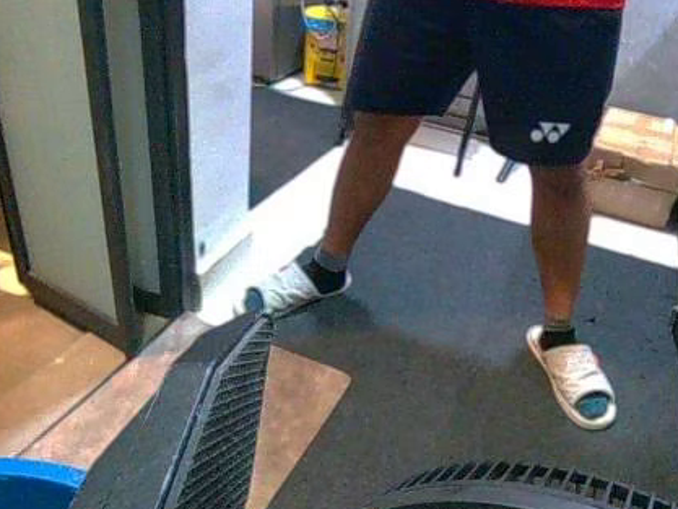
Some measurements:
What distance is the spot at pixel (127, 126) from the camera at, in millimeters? 1113
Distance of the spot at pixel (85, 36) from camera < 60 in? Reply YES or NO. YES
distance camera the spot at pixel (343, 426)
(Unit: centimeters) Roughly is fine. 112
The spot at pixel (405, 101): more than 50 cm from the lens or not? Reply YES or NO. YES
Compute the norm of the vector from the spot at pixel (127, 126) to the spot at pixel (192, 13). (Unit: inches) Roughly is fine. 8
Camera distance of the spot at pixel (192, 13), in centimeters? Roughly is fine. 108
